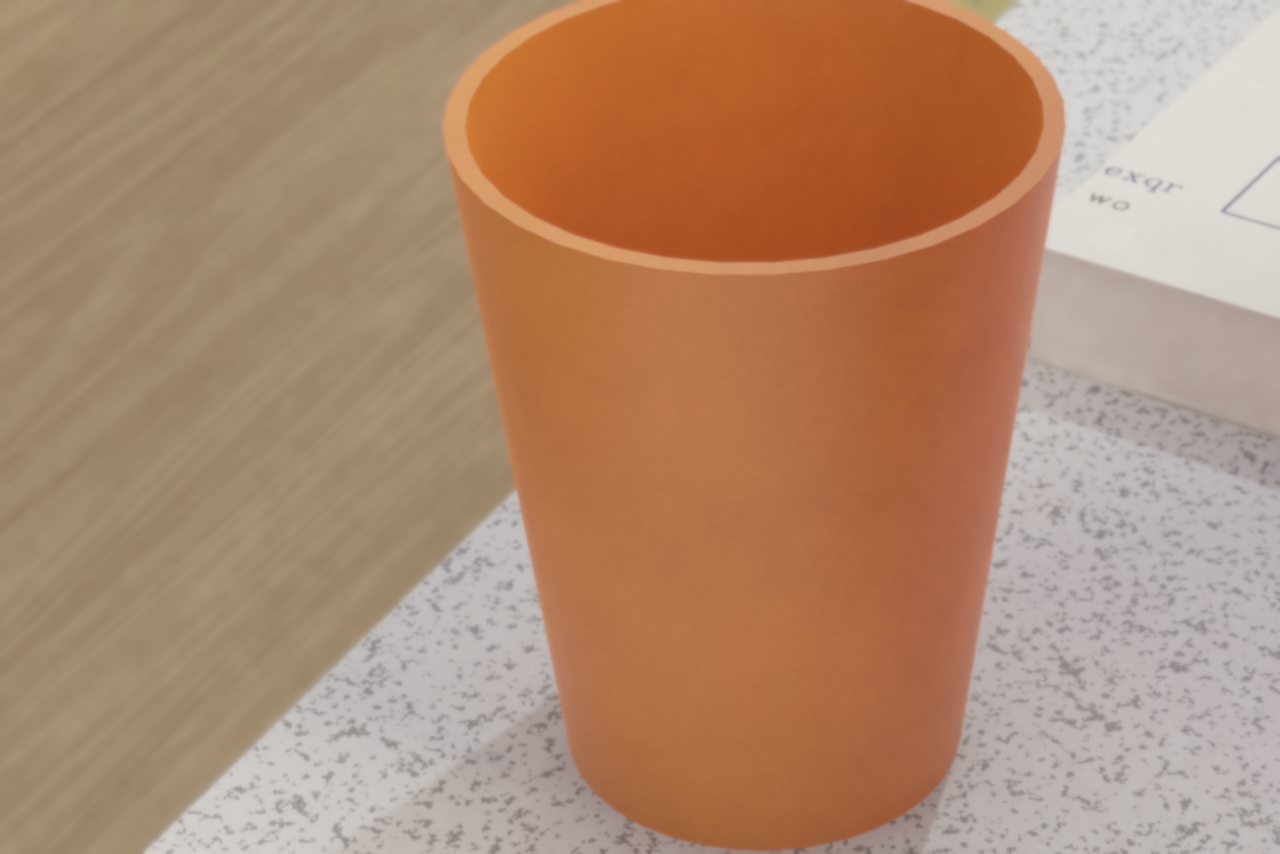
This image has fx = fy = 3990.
Q1. Range to the cup at (758,408)? Round it.
A1. 21 inches or so.

Q2. Camera-wise, point (435,141) or point (515,435), which is closer?
A2. Point (515,435) sits closer.

Q3. is point (698,637) closer than 43 inches to the camera
A3. Yep

